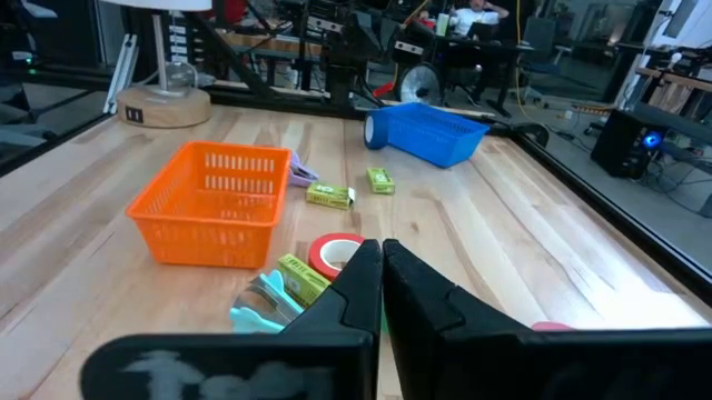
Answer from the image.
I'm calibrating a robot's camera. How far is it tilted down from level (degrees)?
30
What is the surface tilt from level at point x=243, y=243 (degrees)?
80
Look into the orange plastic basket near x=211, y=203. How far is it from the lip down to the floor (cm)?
5.2
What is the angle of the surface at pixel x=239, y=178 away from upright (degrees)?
13
